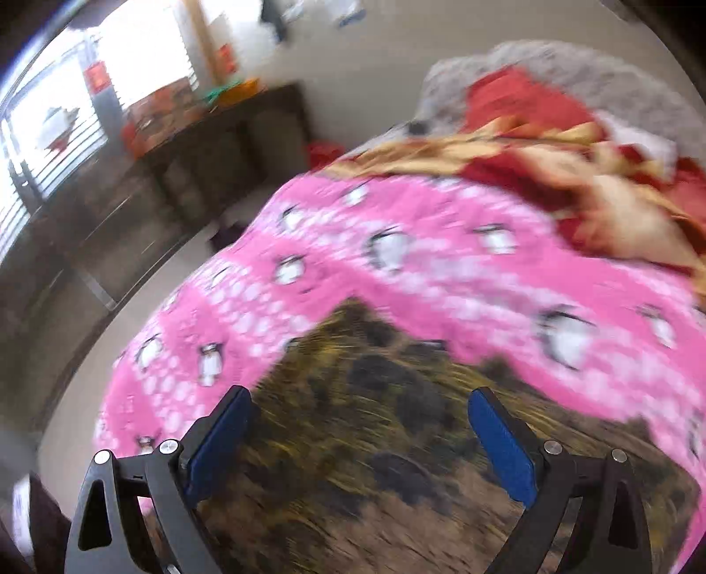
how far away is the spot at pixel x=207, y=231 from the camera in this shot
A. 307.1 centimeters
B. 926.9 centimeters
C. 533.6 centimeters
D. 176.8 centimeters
D. 176.8 centimeters
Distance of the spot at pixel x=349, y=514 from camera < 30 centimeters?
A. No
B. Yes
B. Yes
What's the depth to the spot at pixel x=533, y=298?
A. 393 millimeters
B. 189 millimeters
B. 189 millimeters
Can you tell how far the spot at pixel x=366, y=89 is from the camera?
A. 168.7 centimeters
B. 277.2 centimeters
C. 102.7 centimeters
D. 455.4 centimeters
C. 102.7 centimeters
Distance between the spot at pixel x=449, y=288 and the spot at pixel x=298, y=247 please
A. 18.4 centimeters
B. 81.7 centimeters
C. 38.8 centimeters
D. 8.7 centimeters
A. 18.4 centimeters
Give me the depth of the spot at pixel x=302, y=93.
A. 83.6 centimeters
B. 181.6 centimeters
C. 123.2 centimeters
C. 123.2 centimeters
